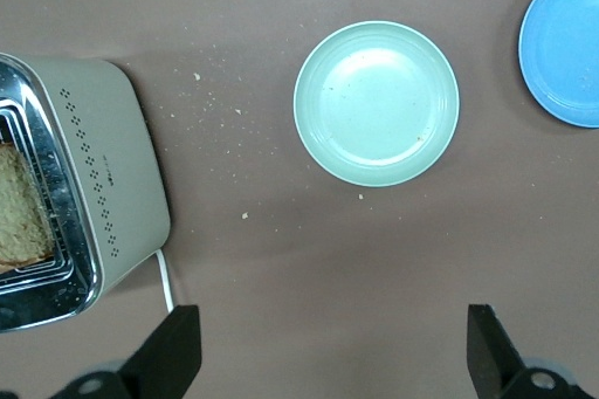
Say whether I should move up or down, in my camera's view, to point at the toaster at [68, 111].
up

Give me the side offset to the bread slice, measured from the fingertips. In metres, please.
left 0.289 m

To grab the toaster, do I steer left or right?
left

What forward advance puts the fingertips level with the toaster in metres?
0.255 m

